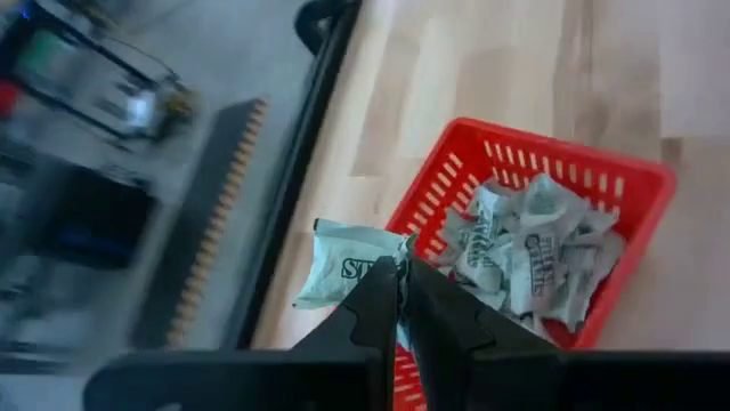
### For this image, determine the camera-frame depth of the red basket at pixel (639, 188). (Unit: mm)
Measured from the camera, the red basket at pixel (639, 188) is 162 millimeters away.

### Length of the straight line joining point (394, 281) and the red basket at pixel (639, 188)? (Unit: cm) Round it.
Measured point to point, point (394, 281) and the red basket at pixel (639, 188) are 14 centimeters apart.

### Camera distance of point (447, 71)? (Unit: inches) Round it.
Point (447, 71) lies at roughly 12 inches from the camera.

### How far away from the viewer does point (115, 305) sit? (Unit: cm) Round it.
Measured from the camera, point (115, 305) is 208 centimeters away.

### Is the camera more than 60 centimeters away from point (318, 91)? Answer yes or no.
No

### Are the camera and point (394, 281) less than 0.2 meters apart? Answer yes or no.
Yes

